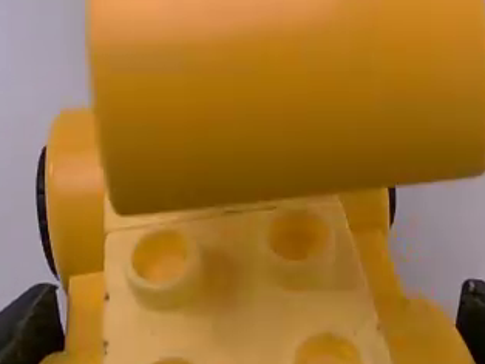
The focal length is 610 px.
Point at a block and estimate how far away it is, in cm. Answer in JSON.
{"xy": [246, 350], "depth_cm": 6.6}
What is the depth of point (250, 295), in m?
0.070
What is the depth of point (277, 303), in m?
0.069
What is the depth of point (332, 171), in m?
0.055
